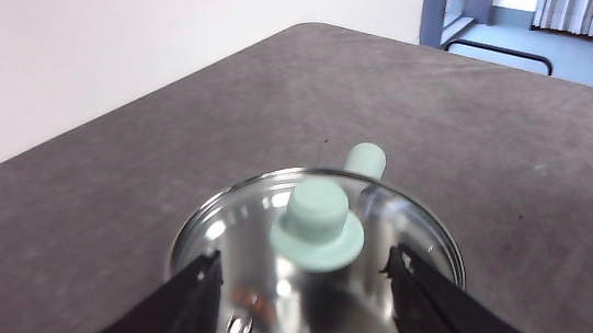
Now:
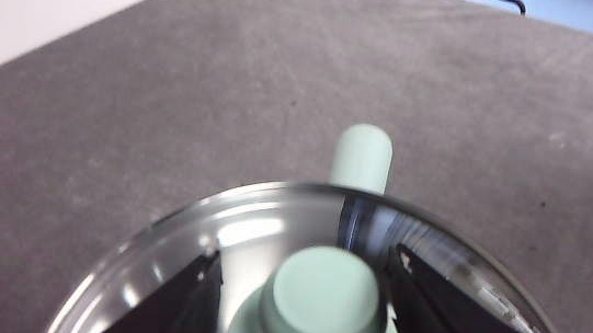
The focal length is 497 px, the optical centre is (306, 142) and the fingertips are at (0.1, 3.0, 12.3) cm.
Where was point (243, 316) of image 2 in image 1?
[280, 216]
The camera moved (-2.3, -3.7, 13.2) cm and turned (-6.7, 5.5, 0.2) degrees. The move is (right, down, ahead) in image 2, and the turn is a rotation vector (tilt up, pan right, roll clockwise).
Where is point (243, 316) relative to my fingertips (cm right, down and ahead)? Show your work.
Match in image 1: (280, 216)
Lens distortion: small
Corrected for the turn = (280, 216) rotated by (6.7, -5.5, -0.2) degrees = (232, 158)
Shift in y = 158 − 316 = -158 px
Pixels from centre = 158 − 142 = 16 px
Depth = (focal length × move down − pixels from centre × move ahead) ÷ shift = (497 × (-3.7) − 16 × 13.2) ÷ (-158) = (-1838.9 − 211.2) ÷ (-158) = -2050.1 ÷ (-158) = 13.0 cm
Right of the camera = (x − centre x) × depth ÷ focal length = (243 − 306) × 13.0 ÷ 497 = -1.6 cm
Down from the camera = (y − centre y) × depth ÷ focal length = (316 − 142) × 13.0 ÷ 497 = 4.6 cm
From the fingertips = (right, down, depth) − fingertips = (-1.6, 4.6, 13.0) − (0.1, 3.0, 12.3) = (-1.7, 1.6, 0.7) cm
Would closing now pinch that exact spot? maybe
